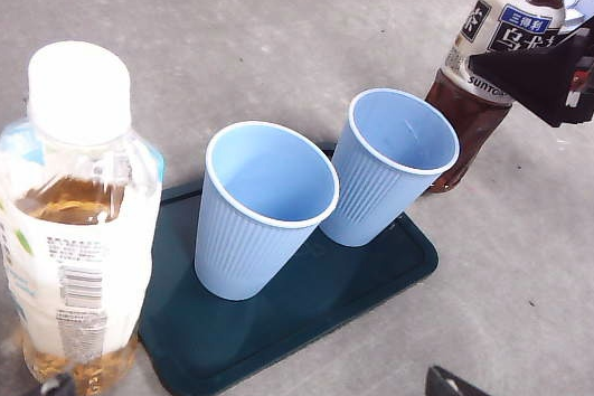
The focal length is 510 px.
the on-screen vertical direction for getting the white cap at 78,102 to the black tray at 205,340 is down
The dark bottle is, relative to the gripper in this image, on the right.
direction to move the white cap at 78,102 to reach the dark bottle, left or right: right
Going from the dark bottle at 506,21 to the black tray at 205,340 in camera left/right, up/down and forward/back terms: 20.7 cm to the left, 22.0 cm down and 0.4 cm back.
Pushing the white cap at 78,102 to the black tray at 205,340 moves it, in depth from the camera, farther
